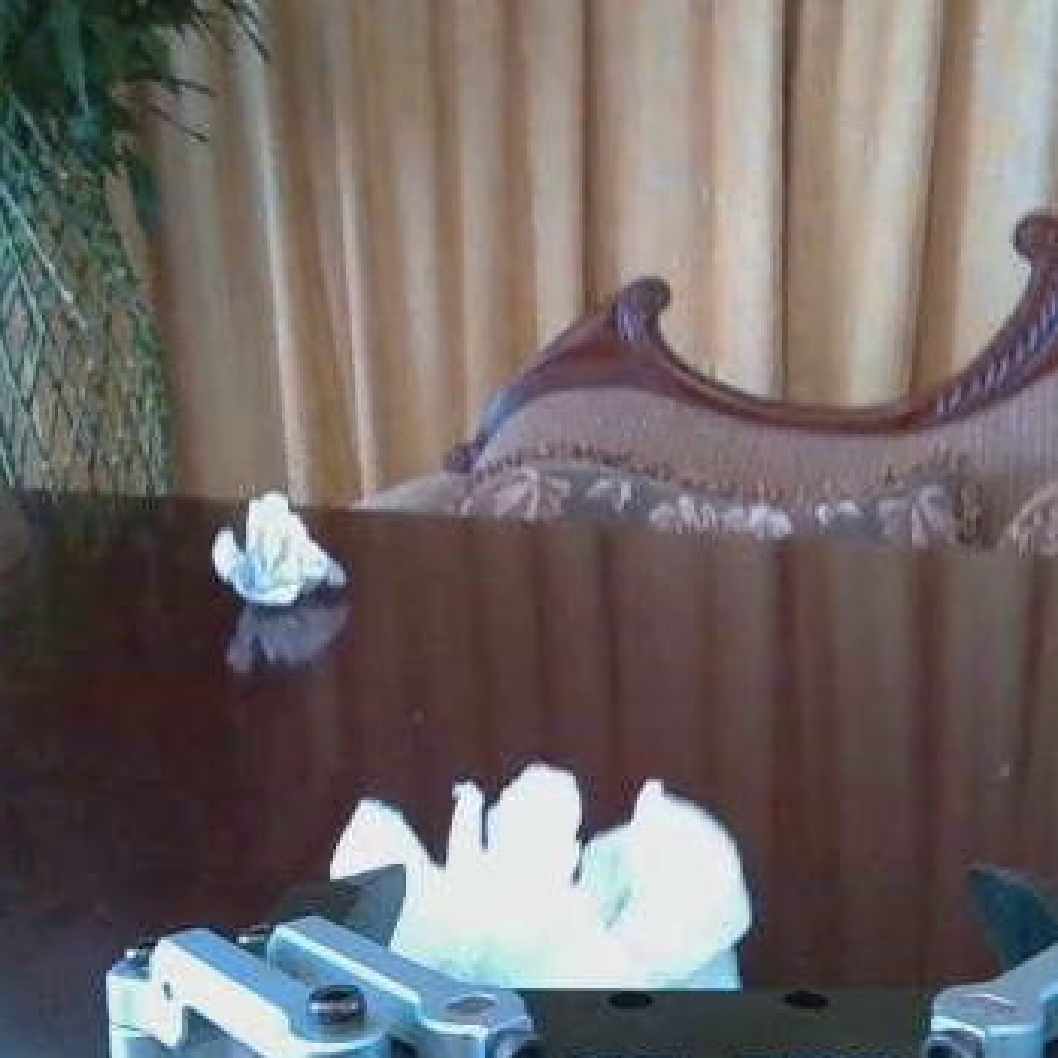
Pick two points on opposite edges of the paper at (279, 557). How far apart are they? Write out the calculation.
Real span: about 3.7 cm
Edges: (237, 592), (308, 534)
Apparent span = sqrt((308 - 237)^2 + (592 - 534)^2) = 92 px
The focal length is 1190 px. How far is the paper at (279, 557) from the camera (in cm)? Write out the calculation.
Distance from the camera = focal length * real span / apparent span = 1190 * 3.7 / 92 = 47.9 cm
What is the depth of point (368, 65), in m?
2.317
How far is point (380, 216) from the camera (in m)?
2.402
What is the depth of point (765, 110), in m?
2.060
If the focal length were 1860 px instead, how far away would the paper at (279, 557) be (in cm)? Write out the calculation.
Distance from the camera = focal length * real span / apparent span = 1860 * 3.7 / 92 = 74.8 cm
